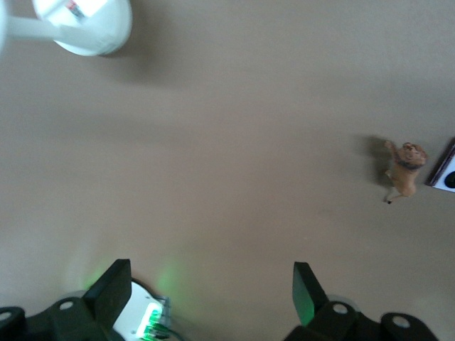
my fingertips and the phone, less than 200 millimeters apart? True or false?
False.
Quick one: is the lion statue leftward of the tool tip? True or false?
False.
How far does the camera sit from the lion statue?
371 millimeters.
